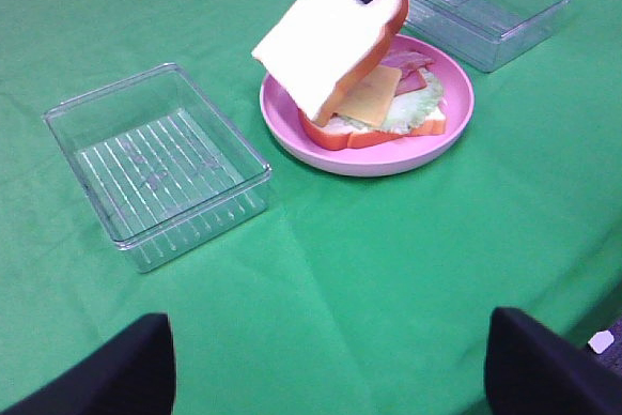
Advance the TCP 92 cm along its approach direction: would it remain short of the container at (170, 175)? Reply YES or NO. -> NO
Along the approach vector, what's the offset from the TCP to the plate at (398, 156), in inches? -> about 14.8 in
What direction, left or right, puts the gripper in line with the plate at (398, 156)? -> right
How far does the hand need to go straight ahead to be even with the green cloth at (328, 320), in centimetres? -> about 23.9 cm
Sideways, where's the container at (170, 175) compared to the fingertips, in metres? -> left by 0.142 m
